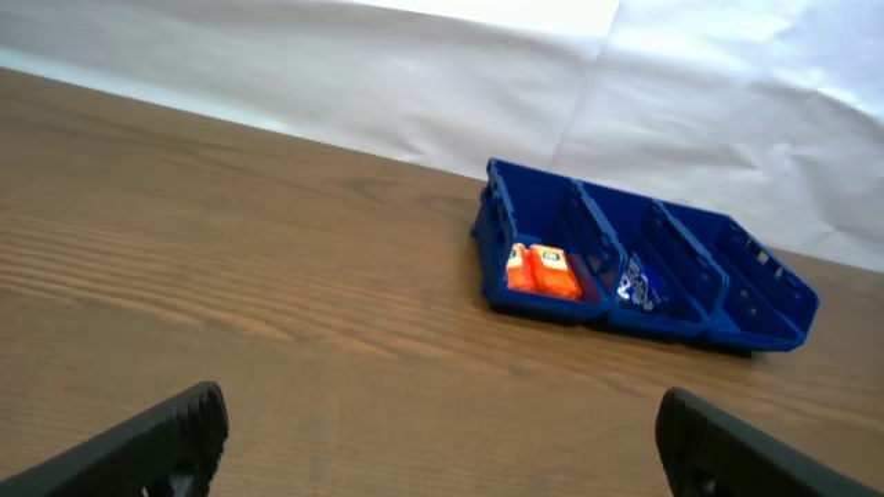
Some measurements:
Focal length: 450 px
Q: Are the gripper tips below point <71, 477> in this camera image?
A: no
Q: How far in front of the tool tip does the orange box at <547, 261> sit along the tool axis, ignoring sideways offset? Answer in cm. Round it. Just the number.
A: 30
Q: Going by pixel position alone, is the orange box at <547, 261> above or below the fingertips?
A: above
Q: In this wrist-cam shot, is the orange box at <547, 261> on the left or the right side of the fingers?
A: right
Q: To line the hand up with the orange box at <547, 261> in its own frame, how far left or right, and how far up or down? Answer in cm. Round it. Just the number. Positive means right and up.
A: 9, -12
